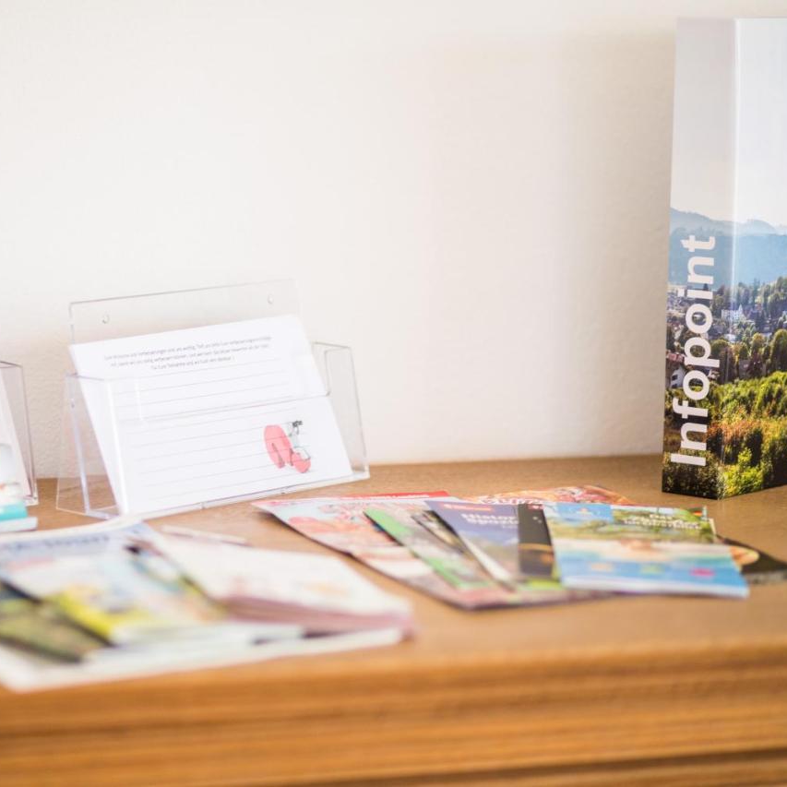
Operator: width of the acrylic card stand located at 189,315? Use a full sentence.
Robot: Edge to edge, the acrylic card stand located at 189,315 spans 0.21 m.
Operator: which of the acrylic card stand located at 189,315 and the blue brochure cover located at 641,551 does the camera see from farther away
Use a full sentence.
Robot: Of the acrylic card stand located at 189,315 and the blue brochure cover located at 641,551, the more distant from the viewpoint is the acrylic card stand.
Operator: Report the point-to-point distance between the acrylic card stand located at 189,315 and the blue brochure cover located at 641,551. Use a full sentence.
Robot: As the crow flies, the acrylic card stand located at 189,315 to the blue brochure cover located at 641,551 is 0.39 m.
